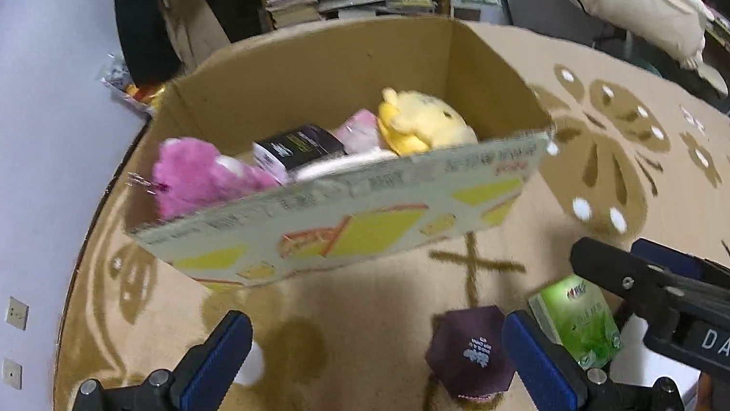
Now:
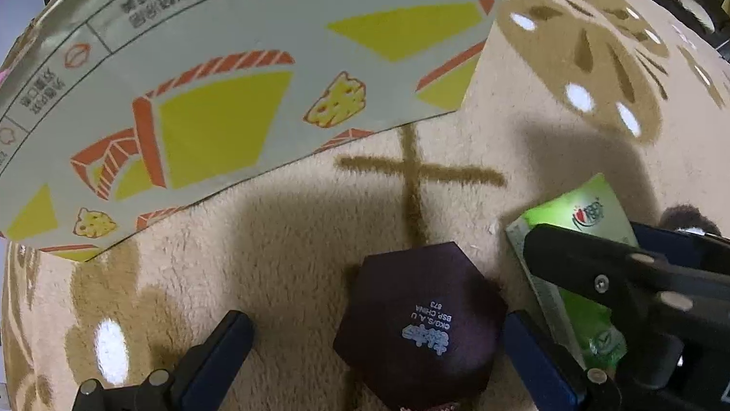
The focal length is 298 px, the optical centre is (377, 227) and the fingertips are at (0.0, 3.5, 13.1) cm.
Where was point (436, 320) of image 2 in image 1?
[482, 347]
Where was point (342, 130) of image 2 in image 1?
[436, 236]
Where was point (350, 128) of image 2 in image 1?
[441, 235]
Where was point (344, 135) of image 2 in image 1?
[436, 239]
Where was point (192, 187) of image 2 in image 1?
[338, 259]
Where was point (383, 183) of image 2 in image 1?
[455, 268]
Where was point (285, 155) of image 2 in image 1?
[401, 247]
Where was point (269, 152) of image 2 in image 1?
[393, 246]
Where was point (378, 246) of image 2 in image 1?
[451, 305]
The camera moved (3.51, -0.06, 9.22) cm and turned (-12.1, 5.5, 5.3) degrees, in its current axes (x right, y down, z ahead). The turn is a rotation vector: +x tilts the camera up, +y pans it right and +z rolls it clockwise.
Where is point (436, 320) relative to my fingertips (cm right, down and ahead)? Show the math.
Same point in image 1: (482, 347)
Lens distortion: too large to triangulate
Depth by eye ≈ 10.8 cm
Right of the camera ≈ 2.3 cm
Down from the camera ≈ 3.6 cm
Offset = (right, down, depth) - fingertips = (2.3, 3.6, 10.8) - (0.0, 3.5, 13.1) = (2.3, 0.1, -2.3) cm
Between the fingers? maybe
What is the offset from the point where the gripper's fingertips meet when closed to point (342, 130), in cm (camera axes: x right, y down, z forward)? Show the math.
Same point in image 1: (436, 236)
Lens distortion: small
Without the rotation = (436, 236) rotated by (12.1, -5.5, -5.3) degrees = (405, 169)
Parallax in x = 405 - 342 = 63 px
Pixels from centre = 405 - 377 = 28 px
Depth = (focal length * move right - pixels from centre * move ahead) / parallax = (298 * 3.51 - 28 * 9.22) / 63 = (1045.98 - 258.16) / 63 = 787.82 / 63 = 12.5 cm
Right of the camera ≈ -1.5 cm
Down from the camera ≈ -4.3 cm
Offset = (right, down, depth) - fingertips = (-1.5, -4.3, 12.5) - (0.0, 3.5, 13.1) = (-1.5, -7.8, -0.6) cm
Between the fingers? no
